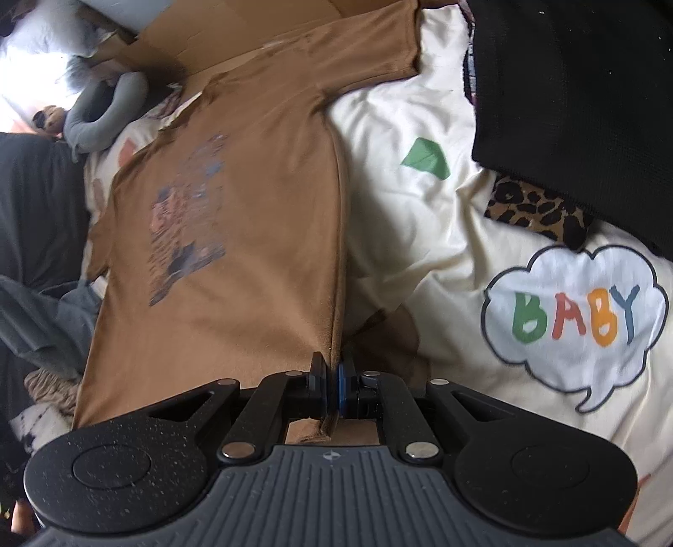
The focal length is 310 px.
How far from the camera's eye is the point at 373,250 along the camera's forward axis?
0.954 ft

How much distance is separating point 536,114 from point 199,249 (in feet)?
1.366

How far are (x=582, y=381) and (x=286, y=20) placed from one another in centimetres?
68.5

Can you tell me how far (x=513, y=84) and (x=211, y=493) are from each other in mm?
273

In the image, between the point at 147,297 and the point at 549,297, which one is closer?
the point at 549,297

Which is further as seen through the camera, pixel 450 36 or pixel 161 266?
pixel 161 266

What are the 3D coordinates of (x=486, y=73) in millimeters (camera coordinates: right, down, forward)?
(114, -160, 177)

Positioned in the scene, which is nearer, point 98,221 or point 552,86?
point 552,86

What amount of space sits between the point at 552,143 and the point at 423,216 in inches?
5.15

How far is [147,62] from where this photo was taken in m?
0.590

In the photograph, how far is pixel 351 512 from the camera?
0.141 ft

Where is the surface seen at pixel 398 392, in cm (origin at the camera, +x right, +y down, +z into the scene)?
(1.9, 3.2, 8.9)

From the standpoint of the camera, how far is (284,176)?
356 millimetres

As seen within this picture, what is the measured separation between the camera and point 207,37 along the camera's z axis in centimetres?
50.5

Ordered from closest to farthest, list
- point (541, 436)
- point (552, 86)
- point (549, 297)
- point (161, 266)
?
1. point (541, 436)
2. point (552, 86)
3. point (549, 297)
4. point (161, 266)

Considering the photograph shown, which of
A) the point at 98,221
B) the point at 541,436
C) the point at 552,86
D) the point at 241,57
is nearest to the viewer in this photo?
the point at 541,436

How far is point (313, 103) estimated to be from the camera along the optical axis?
352mm

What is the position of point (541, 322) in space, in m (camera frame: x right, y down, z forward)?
(0.155, 0.028, 0.199)

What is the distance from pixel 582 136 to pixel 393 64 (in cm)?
24.3

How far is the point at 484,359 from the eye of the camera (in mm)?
214

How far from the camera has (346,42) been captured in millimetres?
359

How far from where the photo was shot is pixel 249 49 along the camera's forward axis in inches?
21.18

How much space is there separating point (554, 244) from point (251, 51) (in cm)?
69.7
